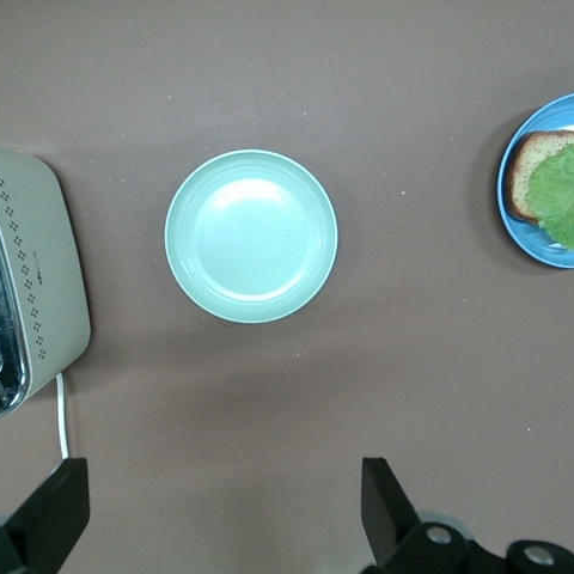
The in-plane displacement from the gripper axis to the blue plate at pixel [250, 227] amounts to 0.3 cm to the right and 10.4 cm up.
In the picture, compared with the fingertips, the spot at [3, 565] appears lower.
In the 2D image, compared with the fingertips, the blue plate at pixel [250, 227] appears higher.
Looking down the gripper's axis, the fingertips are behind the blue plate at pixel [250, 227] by 39.8 cm.
